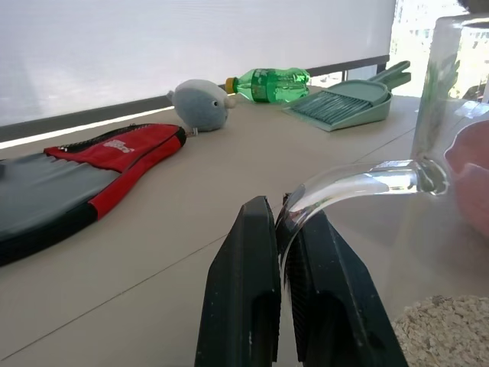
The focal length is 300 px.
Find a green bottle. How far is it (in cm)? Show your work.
Position in the image: (272, 86)
Endpoints: (225, 86), (305, 84)
Span in pixels = √((305 - 225)² + (86 - 84)²) = 80 px
Real span ≈ 15.3 cm
Distance from the camera = focal length · real span / span in pixels = 300 · 15.3 / 80 = 57.4 cm
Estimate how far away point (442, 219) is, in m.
0.181
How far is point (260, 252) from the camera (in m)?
0.066
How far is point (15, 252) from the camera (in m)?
0.190
